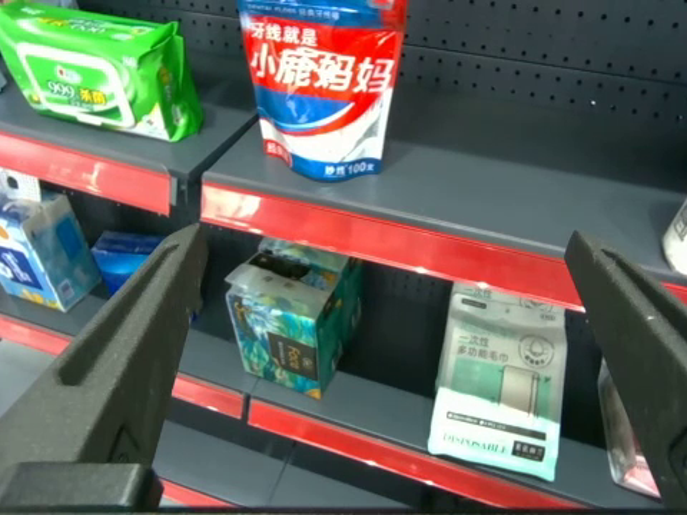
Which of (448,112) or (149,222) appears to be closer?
(448,112)

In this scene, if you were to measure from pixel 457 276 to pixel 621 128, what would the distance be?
12.42 inches

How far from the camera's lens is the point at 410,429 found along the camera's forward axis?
2.153ft

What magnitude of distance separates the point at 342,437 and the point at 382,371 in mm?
126

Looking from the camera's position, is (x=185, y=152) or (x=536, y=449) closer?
(x=185, y=152)

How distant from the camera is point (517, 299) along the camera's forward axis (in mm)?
726

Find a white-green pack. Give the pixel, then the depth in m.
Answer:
(498,379), 0.646 m

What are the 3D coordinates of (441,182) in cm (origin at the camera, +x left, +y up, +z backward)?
(-9.1, 7.1, -44.7)

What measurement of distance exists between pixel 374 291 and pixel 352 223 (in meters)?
0.44

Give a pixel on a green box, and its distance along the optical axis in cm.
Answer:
(291,315), 57.6 cm

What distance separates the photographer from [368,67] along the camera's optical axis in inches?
15.57

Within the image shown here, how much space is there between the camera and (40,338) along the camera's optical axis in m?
0.74

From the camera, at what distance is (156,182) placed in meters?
0.44

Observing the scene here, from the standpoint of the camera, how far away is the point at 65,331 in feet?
2.40

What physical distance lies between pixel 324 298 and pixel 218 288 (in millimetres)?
303

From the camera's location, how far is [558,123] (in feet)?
1.79

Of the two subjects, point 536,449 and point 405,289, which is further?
point 405,289

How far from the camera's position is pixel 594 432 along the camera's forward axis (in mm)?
672

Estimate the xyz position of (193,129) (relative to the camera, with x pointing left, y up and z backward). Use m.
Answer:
(0.154, 0.131, -0.489)
